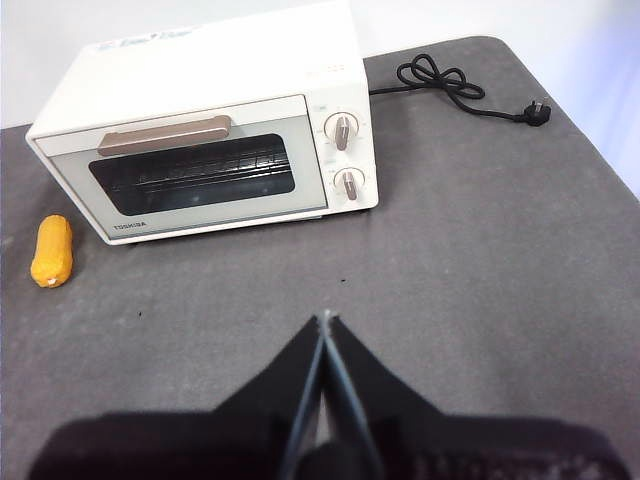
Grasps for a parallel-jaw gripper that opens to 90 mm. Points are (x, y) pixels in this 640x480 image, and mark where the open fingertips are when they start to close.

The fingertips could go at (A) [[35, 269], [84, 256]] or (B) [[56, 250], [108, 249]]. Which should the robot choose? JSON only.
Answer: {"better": "A", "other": "finger_hits_object"}

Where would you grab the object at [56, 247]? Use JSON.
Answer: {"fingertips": [[34, 242], [89, 240]]}

